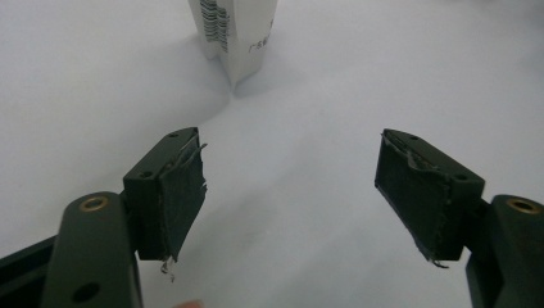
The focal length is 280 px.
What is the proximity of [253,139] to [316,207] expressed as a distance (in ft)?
0.170

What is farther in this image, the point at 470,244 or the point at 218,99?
the point at 218,99

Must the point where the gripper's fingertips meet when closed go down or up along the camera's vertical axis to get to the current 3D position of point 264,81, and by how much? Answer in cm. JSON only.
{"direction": "up", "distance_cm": 4.4}

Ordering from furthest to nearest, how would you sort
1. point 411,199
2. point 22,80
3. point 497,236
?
point 22,80 > point 411,199 > point 497,236

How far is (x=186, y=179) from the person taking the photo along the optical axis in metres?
0.088

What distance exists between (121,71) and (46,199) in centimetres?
8.6

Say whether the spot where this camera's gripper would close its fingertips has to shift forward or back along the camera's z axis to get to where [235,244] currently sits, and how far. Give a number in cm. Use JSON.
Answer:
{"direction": "forward", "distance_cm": 2.1}

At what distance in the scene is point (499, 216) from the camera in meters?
0.064

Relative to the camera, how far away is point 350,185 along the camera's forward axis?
154 mm

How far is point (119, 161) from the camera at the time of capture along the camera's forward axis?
14.1 cm

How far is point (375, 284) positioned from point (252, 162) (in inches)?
3.32

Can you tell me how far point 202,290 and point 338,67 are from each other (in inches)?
6.63

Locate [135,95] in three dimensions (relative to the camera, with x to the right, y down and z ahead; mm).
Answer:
(-80, -34, 163)

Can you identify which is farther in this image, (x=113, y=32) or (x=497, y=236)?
(x=113, y=32)

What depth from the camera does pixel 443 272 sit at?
13.6cm

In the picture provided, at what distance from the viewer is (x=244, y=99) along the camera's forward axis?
0.174 metres

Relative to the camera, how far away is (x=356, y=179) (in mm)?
157

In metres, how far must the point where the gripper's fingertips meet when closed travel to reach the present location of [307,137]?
0.061

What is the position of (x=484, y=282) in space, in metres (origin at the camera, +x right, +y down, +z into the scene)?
(0.049, 0.030, 0.063)

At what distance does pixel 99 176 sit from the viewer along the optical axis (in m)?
0.135

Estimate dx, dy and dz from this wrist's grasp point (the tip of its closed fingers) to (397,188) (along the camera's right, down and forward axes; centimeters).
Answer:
(3.7, 1.6, -1.4)

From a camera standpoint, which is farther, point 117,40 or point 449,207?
point 117,40

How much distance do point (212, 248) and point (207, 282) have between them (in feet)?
0.047

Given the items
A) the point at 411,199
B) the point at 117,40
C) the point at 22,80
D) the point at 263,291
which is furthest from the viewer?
the point at 117,40

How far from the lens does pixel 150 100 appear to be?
163mm

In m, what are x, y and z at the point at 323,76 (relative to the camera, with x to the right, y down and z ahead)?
(0.037, -0.055, 0.196)

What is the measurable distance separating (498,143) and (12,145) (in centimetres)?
28.8
